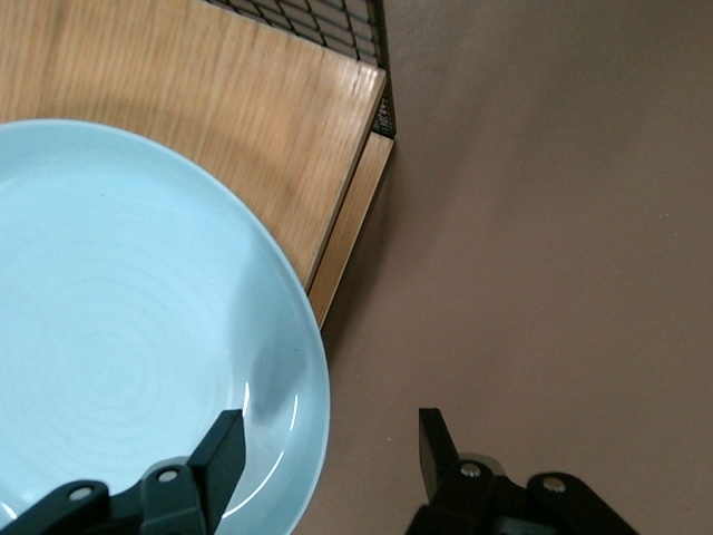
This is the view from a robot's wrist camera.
Question: Is my end effector aligned on the plate @ <134, 334> inside 1 inch?
Answer: no

Question: Along the approach direction, how far is the plate @ <134, 334> past the fingertips, in inches? Digits only.
Answer: 0.4

